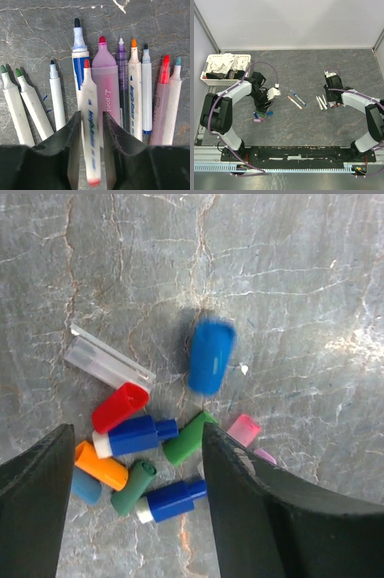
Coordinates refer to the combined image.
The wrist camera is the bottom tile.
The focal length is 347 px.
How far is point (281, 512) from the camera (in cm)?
6.4
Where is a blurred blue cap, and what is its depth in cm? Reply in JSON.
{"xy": [212, 356], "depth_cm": 14.3}
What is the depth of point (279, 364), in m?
0.169
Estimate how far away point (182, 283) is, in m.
0.143
